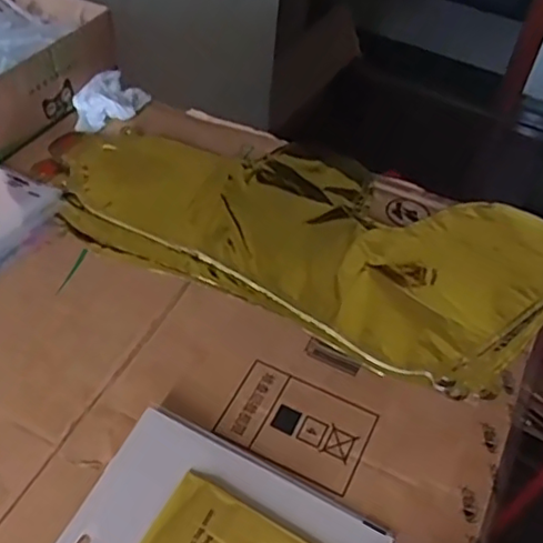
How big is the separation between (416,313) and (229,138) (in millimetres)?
260

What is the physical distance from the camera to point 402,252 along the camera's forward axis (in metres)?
0.55

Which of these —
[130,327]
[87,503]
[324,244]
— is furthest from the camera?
[324,244]

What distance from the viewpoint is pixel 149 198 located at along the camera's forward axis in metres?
0.57

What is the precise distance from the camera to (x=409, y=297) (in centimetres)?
51.0

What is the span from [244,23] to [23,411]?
3.981 feet

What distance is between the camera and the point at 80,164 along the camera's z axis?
58.1 cm

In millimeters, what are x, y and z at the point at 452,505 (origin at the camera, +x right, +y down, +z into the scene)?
(110, 143, 404)

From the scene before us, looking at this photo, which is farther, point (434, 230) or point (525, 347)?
point (434, 230)

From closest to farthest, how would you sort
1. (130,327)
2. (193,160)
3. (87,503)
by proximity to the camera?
(87,503), (130,327), (193,160)

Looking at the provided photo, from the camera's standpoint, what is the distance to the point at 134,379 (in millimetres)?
437

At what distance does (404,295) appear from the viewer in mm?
511

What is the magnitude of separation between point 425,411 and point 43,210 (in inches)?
13.28

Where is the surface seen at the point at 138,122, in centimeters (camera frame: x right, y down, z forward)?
(-12.8, -14.3, 65.2)

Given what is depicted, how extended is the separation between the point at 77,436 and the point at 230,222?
212mm

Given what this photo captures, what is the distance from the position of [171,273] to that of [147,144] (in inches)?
6.66

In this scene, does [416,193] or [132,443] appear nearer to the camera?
[132,443]

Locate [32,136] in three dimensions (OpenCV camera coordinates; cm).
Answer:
(-22.0, -12.4, 61.9)

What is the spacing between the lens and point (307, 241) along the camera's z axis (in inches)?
21.10

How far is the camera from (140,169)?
598 mm

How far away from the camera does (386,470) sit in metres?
0.41

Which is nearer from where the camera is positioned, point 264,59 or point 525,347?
point 525,347

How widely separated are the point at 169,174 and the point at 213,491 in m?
0.30
